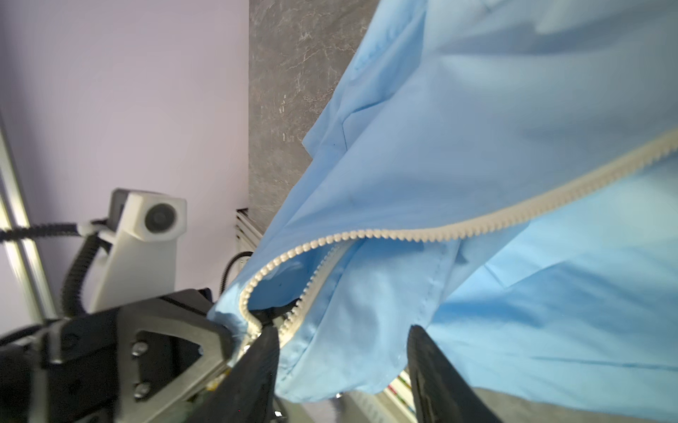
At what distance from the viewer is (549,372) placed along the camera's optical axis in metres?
0.18

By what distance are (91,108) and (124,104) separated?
0.05m

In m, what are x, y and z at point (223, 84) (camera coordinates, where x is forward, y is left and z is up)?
(0.546, 0.276, 0.258)

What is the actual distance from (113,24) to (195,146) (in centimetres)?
22.5

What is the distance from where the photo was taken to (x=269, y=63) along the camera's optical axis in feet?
1.52

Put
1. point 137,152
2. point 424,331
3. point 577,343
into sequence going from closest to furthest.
1. point 424,331
2. point 577,343
3. point 137,152

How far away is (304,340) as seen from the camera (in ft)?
0.39

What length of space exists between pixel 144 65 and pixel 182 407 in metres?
0.56

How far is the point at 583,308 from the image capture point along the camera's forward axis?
16.6 centimetres

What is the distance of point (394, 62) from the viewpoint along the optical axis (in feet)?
0.74

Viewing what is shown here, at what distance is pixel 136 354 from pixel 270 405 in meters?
0.10

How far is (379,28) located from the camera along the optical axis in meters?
0.24

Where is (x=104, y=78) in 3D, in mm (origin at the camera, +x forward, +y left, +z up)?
(426, 429, 211)

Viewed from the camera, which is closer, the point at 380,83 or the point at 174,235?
the point at 174,235

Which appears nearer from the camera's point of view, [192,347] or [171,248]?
[192,347]

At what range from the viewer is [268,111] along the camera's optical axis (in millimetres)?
488

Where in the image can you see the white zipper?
(477, 226)

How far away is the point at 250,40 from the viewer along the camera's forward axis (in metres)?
0.50
